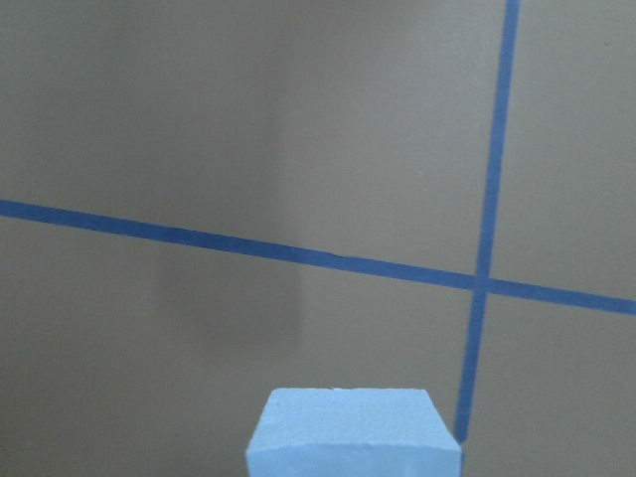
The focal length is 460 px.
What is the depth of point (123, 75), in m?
0.302
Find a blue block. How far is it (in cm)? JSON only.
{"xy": [314, 432], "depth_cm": 13.2}
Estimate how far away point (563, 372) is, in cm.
30.5
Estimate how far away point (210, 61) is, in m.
0.307
